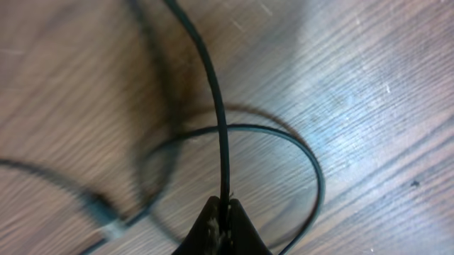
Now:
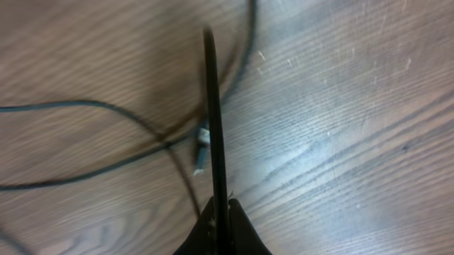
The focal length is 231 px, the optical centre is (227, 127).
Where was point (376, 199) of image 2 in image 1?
[393, 240]
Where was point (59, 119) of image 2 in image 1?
[21, 224]
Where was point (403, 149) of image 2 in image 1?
[412, 184]
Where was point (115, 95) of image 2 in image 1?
[63, 194]
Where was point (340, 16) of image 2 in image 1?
[276, 61]
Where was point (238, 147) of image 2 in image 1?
hidden
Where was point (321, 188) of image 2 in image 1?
[320, 239]
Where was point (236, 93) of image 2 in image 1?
[184, 168]
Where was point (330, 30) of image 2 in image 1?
[269, 80]
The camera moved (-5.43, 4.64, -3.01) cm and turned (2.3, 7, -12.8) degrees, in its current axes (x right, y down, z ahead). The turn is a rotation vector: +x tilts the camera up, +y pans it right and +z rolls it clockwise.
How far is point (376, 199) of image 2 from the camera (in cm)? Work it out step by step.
Same point in image 1: (393, 240)
Lens distortion: small
Without the rotation = (393, 240) rotated by (-2.3, -7, 12.8) degrees = (329, 273)
Disparity in y = 273 − 199 = 74 px
Pixels from centre = 273 − 127 = 146 px
Depth = (focal length × move down − pixels from centre × move ahead) ÷ disparity = (231 × 4.64 − 146 × (-3.01)) ÷ 74 = (1071.84 − (-439.46)) ÷ 74 = 1511.3 ÷ 74 = 20.4 cm
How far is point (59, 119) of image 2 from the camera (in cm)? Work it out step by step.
Same point in image 1: (21, 224)
Lens distortion: small
Without the rotation = (21, 224) rotated by (-2.3, -7, 12.8) degrees = (-61, 190)
Disparity in x = -61 − 59 = -120 px
Pixels from centre = -61 − 227 = -288 px
Depth = (focal length × move right − pixels from centre × move ahead) ÷ disparity = (231 × (-5.43) − (-288) × (-3.01)) ÷ (-120) = (-1254.33 − 866.88) ÷ (-120) = -2121.21 ÷ (-120) = 17.7 cm
